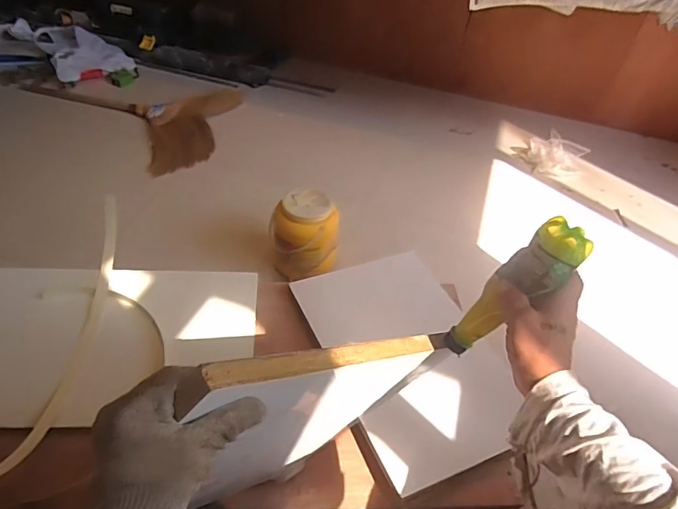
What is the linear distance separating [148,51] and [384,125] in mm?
964

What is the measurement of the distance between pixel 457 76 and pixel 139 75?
1276 mm

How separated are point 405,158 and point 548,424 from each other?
55.26 inches

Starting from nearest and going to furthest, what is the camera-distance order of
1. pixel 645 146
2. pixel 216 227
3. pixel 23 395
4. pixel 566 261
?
pixel 566 261 → pixel 23 395 → pixel 216 227 → pixel 645 146

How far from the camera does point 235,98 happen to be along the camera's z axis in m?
1.763

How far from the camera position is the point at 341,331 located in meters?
0.983

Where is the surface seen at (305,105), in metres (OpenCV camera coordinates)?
(-0.131, -0.568, 1.813)

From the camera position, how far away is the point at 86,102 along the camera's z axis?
165.7 centimetres

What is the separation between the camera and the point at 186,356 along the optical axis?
882 mm

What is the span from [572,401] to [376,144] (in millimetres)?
1429

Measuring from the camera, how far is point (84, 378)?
808 mm

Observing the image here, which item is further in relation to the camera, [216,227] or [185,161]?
[185,161]

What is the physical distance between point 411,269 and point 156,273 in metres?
0.558

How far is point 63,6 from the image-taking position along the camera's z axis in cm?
186.8

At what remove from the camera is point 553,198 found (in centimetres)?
149.1

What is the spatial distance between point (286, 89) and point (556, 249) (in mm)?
1616

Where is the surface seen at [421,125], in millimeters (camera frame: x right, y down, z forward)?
(307, -486, 1801)

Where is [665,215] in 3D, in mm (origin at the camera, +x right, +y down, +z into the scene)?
(1045, -123, 1568)

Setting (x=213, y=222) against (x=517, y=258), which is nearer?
(x=517, y=258)

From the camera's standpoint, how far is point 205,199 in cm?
137.7

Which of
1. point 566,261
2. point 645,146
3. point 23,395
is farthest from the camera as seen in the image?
point 645,146

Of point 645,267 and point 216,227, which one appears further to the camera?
point 645,267

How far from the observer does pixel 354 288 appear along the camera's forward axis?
3.429ft
